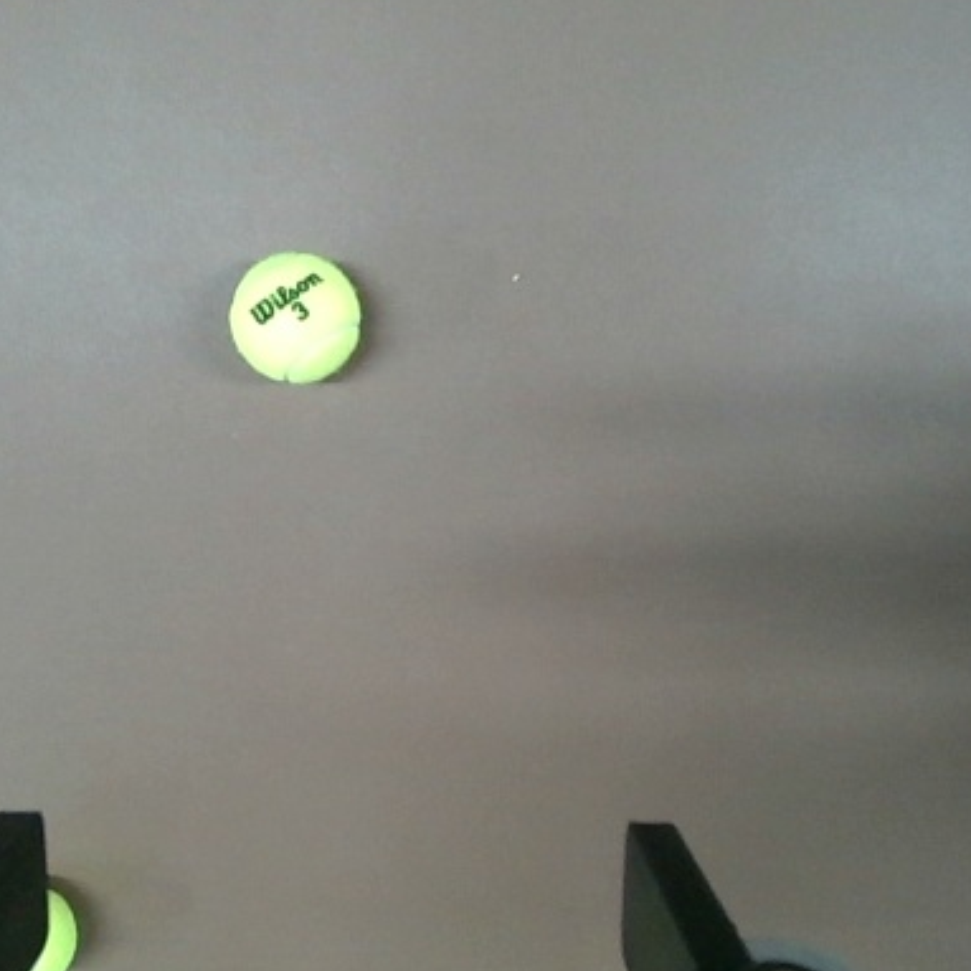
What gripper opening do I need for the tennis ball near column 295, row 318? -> I'd say 2.7 inches.
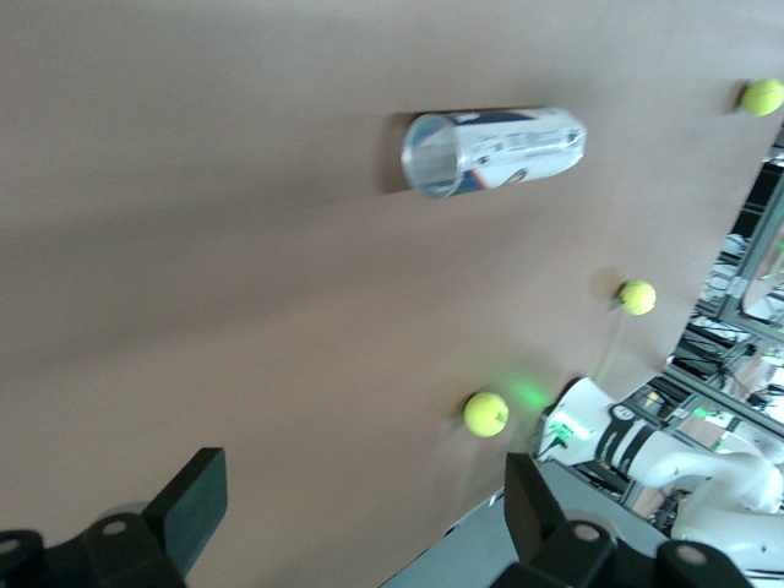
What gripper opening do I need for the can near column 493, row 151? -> I'd say 2.8 inches.
